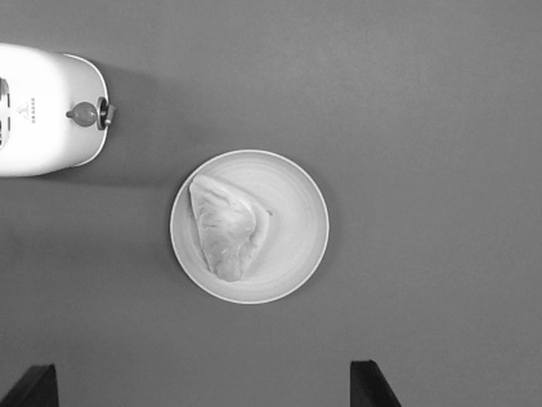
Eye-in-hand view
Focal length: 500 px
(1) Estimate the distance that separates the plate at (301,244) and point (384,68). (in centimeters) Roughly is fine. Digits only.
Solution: 24
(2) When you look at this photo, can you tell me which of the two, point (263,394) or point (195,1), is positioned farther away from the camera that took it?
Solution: point (263,394)
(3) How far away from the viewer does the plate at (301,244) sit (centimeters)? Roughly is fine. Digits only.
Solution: 65
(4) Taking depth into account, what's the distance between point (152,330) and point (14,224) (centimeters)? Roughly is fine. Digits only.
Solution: 23
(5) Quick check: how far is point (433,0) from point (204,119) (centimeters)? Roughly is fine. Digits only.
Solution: 32
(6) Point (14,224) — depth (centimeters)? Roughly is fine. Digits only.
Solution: 63
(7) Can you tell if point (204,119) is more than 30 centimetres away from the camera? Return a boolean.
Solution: True
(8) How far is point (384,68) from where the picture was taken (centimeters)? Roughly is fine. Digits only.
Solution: 62
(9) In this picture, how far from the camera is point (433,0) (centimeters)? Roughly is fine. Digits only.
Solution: 61
